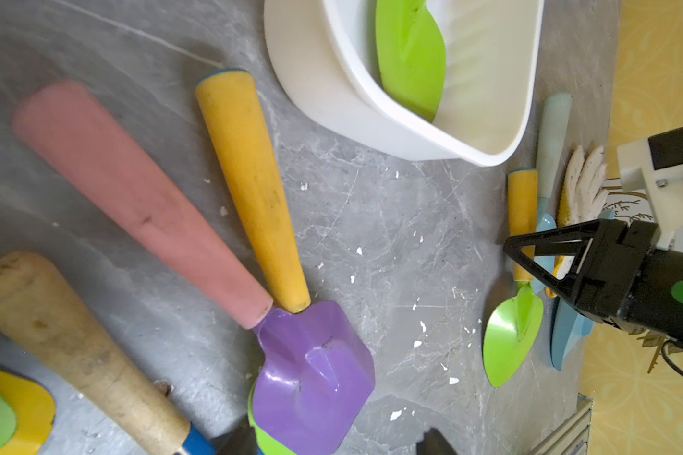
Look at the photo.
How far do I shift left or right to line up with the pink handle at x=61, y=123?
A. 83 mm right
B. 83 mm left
B.
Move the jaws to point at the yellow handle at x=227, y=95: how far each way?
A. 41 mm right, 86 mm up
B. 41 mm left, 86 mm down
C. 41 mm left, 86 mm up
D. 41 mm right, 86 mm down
C.
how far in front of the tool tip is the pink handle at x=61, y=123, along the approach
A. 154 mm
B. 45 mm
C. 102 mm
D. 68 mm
B.
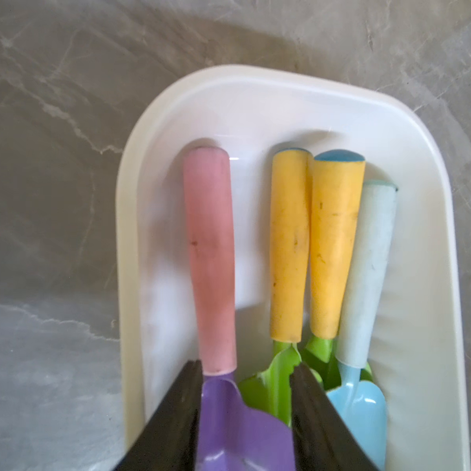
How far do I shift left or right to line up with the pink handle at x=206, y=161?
16 mm left.
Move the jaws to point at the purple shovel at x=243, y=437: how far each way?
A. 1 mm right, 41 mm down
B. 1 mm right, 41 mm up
A.
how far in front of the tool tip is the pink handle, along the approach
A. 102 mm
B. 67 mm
B.
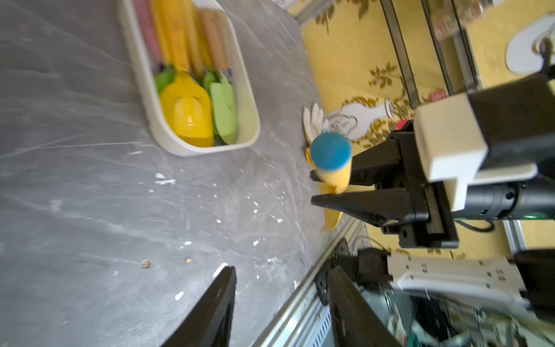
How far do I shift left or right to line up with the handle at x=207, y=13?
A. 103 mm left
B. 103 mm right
A.
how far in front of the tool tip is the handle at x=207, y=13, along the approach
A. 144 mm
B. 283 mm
B.
